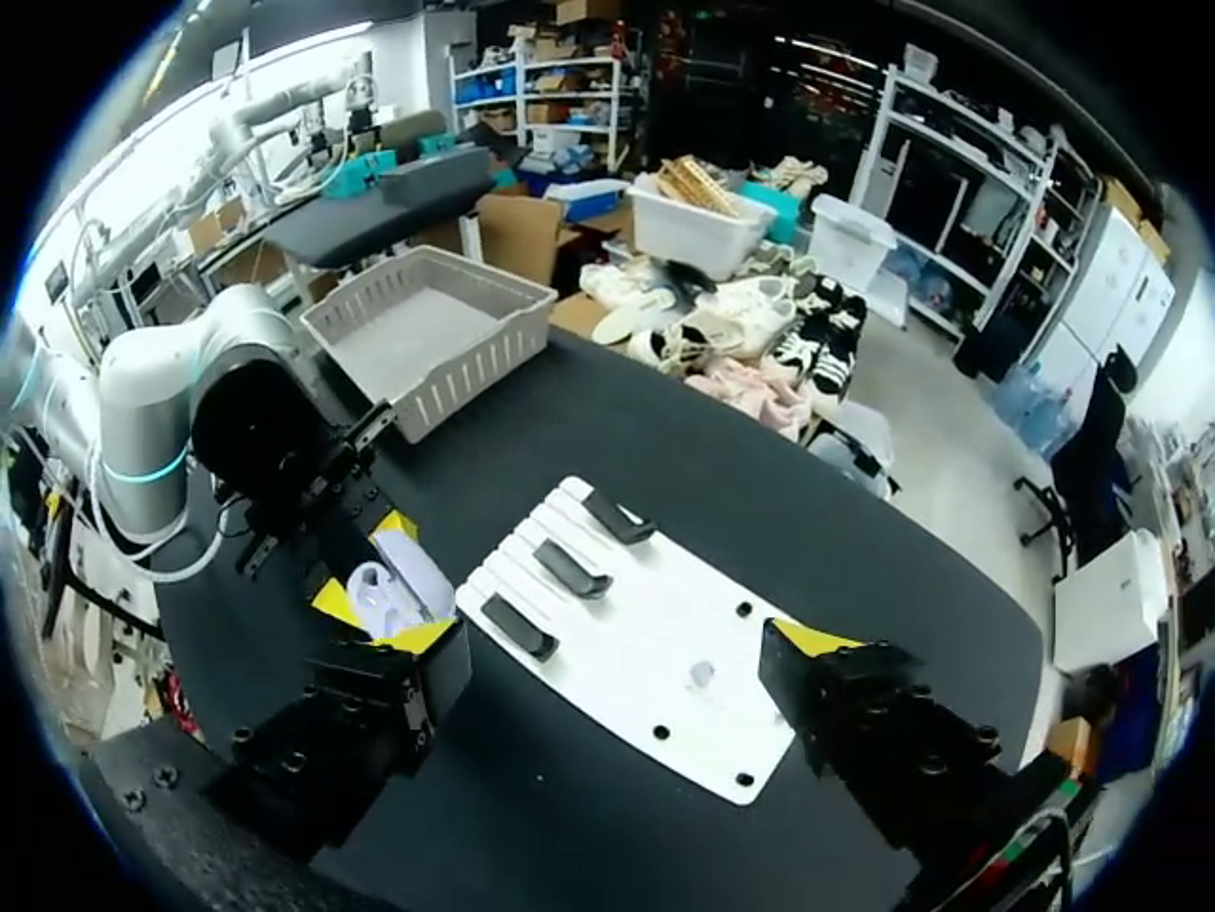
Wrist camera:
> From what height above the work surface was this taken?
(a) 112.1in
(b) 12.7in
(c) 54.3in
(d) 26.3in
b
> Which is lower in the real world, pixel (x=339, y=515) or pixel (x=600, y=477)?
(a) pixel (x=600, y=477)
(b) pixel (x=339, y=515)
a
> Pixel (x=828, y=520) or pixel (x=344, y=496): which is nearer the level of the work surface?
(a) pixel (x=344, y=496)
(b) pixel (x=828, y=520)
b
